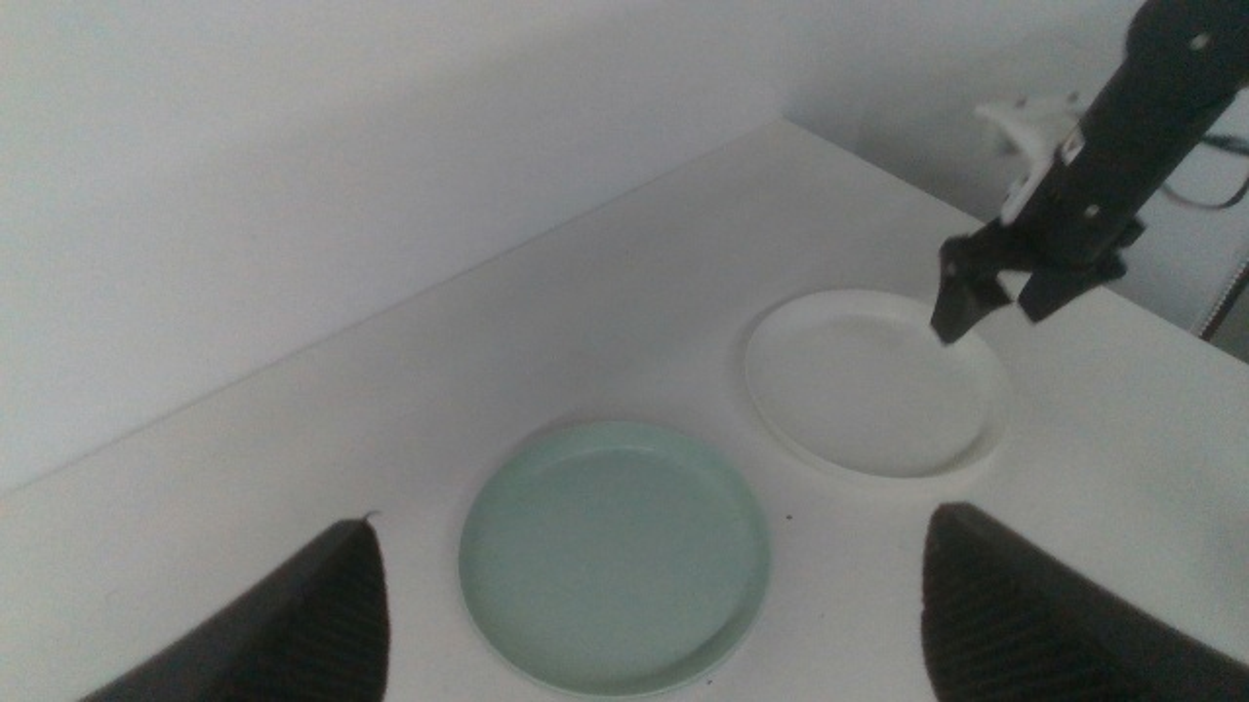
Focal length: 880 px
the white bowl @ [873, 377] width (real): 19 cm
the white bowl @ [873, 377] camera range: 65 cm
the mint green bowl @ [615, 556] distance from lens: 54 cm
